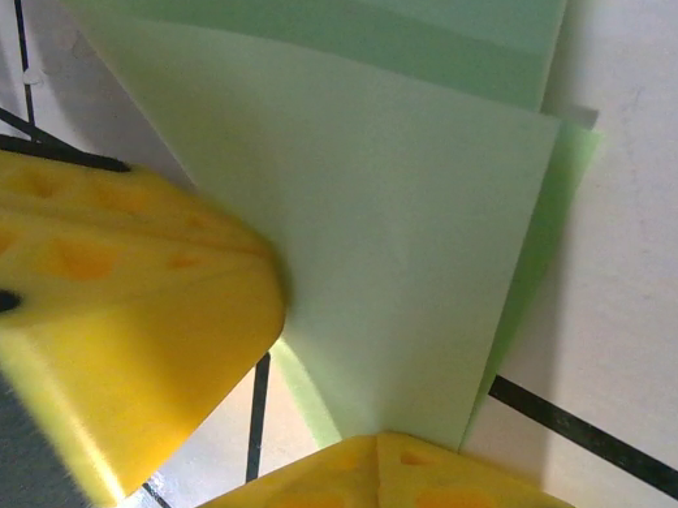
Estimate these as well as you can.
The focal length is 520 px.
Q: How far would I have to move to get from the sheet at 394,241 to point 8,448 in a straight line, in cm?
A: Approximately 5.8 centimetres
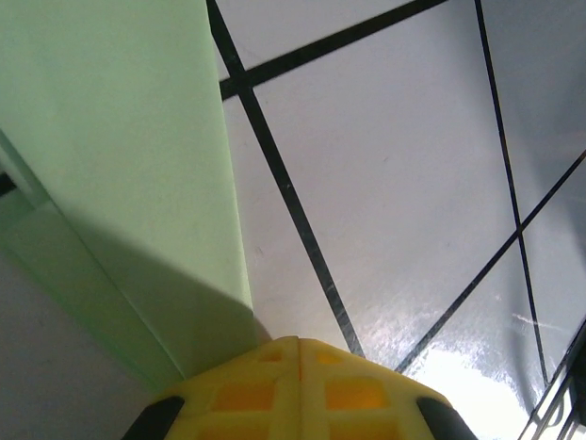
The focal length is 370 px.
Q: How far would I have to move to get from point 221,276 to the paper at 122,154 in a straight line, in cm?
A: Approximately 3.1 centimetres
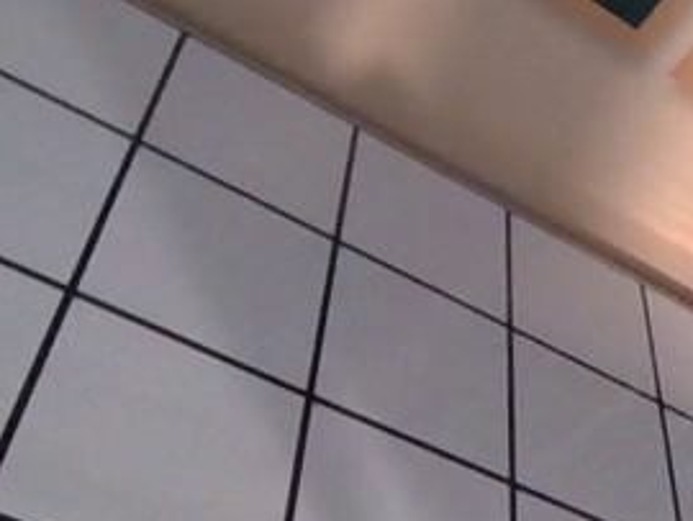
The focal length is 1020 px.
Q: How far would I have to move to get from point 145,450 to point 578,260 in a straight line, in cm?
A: Approximately 31.8 centimetres
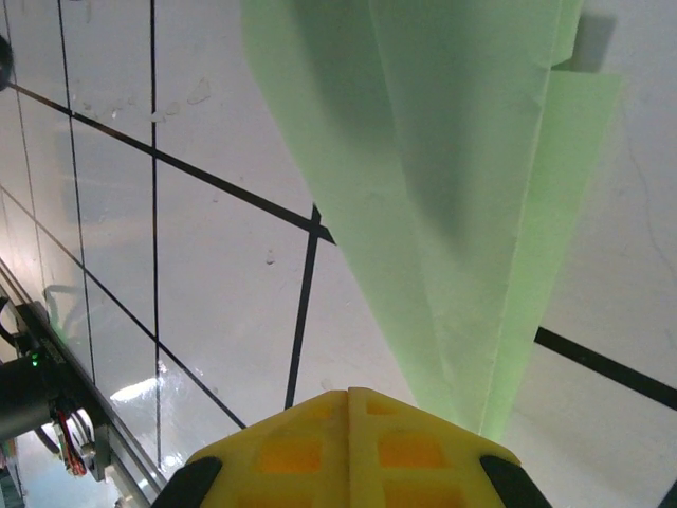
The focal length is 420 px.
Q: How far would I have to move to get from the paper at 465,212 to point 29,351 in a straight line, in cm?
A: Approximately 42.1 centimetres
